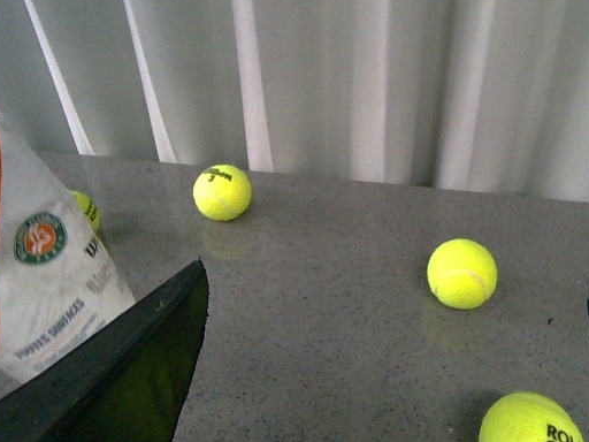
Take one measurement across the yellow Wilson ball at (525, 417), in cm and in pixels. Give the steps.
Actual span ~ 5.6 cm
Endpoints: (484, 417), (570, 417)
Span in pixels = 570 - 484 = 86 px
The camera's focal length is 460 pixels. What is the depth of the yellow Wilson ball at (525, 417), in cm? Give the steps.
Depth = focal length * actual span / span in pixels = 460 * 5.6 / 86 = 30.0 cm
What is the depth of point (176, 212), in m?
0.599
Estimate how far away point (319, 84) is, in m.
0.642
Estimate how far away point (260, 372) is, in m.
0.395
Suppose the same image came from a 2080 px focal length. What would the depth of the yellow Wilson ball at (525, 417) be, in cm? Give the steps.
Depth = focal length * actual span / span in pixels = 2080 * 5.6 / 86 = 135.4 cm
